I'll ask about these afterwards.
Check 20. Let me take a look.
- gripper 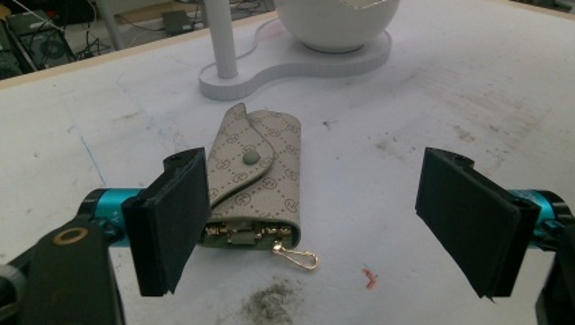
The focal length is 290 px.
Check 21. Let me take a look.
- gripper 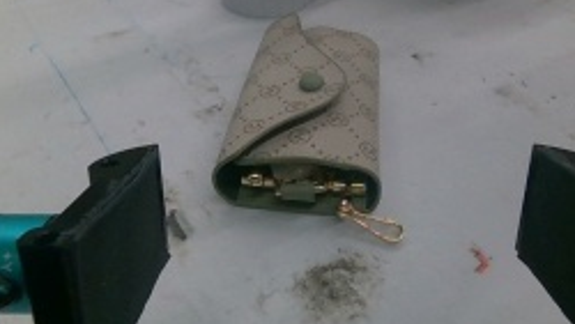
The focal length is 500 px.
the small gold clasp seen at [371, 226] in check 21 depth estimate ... 0.189 m
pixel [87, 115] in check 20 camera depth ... 0.261 m
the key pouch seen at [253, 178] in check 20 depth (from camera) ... 0.165 m
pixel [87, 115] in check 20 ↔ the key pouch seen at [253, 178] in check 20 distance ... 0.194 m
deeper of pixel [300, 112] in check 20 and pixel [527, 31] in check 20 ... pixel [527, 31] in check 20
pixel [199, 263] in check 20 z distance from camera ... 0.160 m
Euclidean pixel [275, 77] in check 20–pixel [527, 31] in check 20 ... 0.397 m
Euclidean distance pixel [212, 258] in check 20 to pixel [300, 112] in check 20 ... 0.154 m
